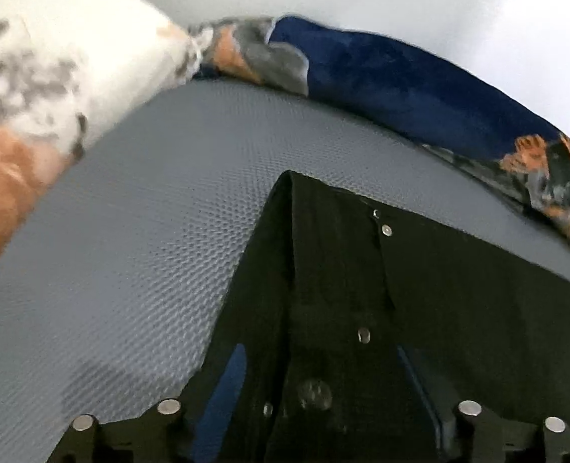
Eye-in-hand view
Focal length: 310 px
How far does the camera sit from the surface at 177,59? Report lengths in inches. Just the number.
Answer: 12.7
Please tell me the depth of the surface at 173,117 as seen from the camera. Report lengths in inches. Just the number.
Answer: 12.0
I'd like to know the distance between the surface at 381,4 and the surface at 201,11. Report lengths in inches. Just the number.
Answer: 11.0
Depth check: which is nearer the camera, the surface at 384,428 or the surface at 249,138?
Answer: surface at 384,428
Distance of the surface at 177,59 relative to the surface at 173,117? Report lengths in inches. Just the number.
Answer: 3.5
